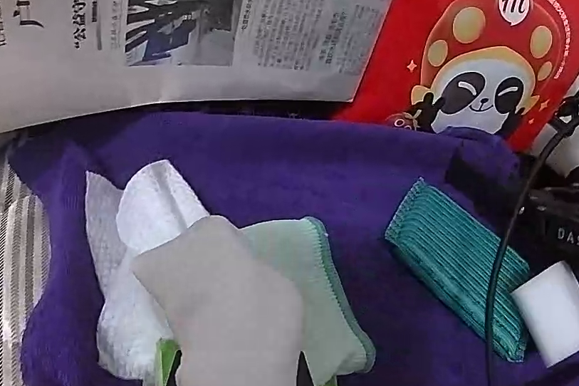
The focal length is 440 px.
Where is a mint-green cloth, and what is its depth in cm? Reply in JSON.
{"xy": [317, 286], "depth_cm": 14.7}
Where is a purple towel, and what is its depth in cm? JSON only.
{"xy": [246, 165], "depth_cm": 25.4}
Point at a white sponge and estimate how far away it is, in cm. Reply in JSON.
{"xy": [555, 315], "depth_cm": 19.2}
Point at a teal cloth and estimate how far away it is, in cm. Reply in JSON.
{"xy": [452, 272], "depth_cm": 23.1}
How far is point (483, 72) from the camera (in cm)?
26.9
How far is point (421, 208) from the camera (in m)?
0.260
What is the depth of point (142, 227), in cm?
18.6
